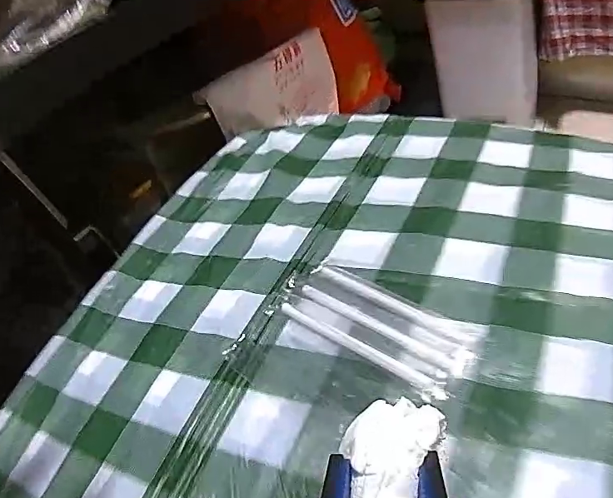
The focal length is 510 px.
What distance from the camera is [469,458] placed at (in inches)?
6.53

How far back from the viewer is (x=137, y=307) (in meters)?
0.293

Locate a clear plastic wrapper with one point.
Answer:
(375, 326)

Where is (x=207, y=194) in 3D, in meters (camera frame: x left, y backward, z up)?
(0.073, -0.375, 0.042)

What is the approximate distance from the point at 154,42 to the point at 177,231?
5.79 inches

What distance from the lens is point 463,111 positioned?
3.023ft

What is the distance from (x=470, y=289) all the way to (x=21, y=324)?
397mm

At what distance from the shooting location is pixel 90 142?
0.498 metres

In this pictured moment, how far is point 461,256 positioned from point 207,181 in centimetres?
21.4

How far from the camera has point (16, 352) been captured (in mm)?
415

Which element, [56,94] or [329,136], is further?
[329,136]

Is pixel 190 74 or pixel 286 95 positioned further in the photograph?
pixel 286 95

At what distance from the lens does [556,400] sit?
17.4 centimetres

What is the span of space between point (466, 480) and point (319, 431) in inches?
2.43

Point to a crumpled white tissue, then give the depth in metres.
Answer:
(391, 468), 0.116 metres

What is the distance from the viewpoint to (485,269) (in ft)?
0.790

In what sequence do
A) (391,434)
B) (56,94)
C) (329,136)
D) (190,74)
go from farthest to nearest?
(190,74) > (329,136) > (56,94) > (391,434)

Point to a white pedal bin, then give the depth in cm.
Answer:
(480, 47), 81.7 cm

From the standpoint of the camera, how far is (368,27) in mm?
836

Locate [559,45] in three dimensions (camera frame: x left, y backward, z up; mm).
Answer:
(-462, -850, 417)
